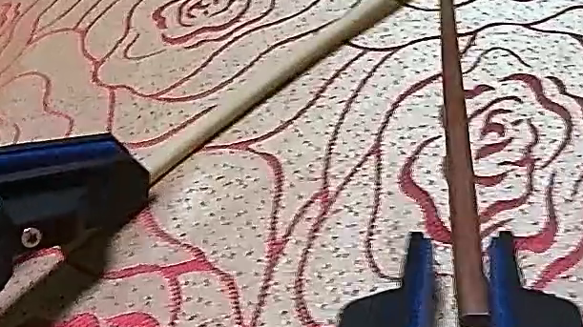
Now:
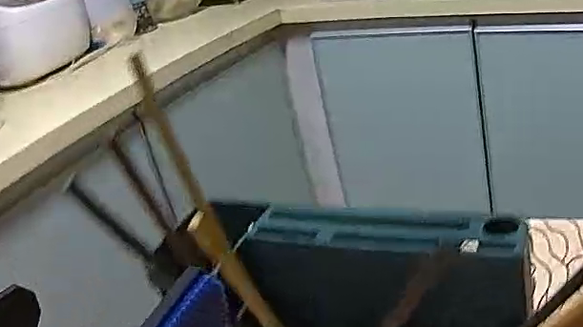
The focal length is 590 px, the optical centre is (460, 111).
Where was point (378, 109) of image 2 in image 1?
out of view
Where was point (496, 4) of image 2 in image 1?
out of view
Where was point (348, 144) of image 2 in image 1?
out of view
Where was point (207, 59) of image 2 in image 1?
out of view
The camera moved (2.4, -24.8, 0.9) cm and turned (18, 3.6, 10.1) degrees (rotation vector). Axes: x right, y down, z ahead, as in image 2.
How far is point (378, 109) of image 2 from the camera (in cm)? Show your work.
Match in image 1: out of view, so can't triangulate
Estimated depth ≈ 126.3 cm
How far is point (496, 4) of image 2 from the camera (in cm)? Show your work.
Match in image 1: out of view, so can't triangulate
Estimated depth ≈ 109.2 cm
